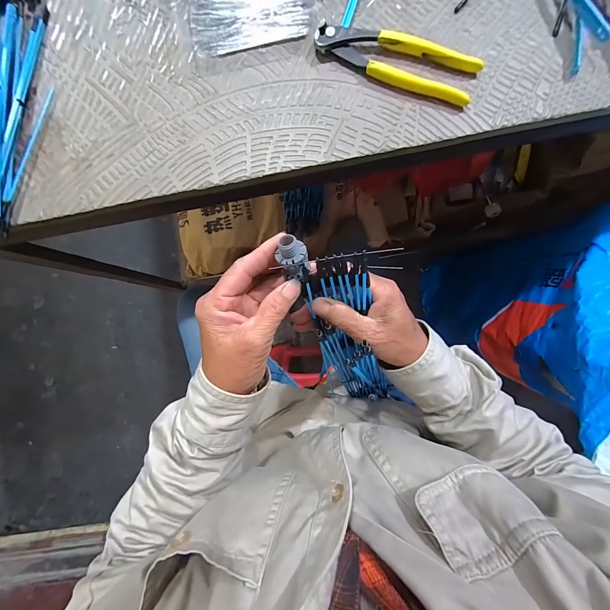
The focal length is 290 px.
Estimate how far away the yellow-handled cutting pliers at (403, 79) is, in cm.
28.9
